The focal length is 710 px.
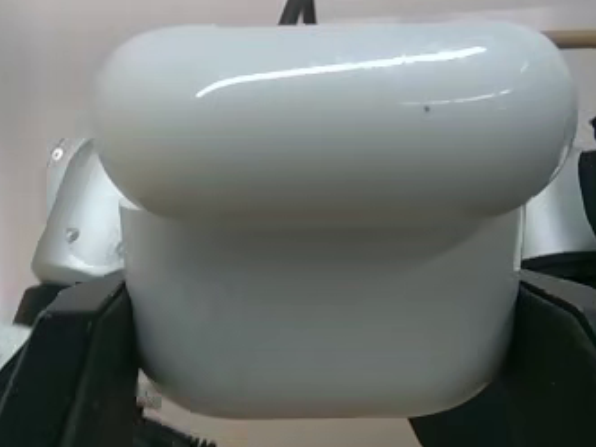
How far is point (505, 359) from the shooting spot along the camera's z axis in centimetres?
9.6

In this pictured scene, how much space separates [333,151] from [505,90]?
0.060 ft

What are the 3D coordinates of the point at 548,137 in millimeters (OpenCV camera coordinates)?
(26, -9, 74)

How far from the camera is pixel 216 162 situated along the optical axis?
73 millimetres

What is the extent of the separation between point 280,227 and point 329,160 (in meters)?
0.013

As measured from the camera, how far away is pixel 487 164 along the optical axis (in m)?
0.074

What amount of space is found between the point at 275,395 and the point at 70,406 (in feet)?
0.108

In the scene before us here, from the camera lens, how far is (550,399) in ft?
0.277

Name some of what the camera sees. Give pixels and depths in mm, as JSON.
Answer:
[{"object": "white case", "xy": [329, 209], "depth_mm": 77}]

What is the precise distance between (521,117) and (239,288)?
0.124 ft

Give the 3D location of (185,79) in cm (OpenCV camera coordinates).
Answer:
(-1.1, -1.5, 7.2)

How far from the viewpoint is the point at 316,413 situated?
0.094 meters

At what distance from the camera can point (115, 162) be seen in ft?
0.247

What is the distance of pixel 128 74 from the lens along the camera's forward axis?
0.074 meters

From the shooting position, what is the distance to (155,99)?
0.072 m

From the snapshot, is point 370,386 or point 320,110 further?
point 370,386
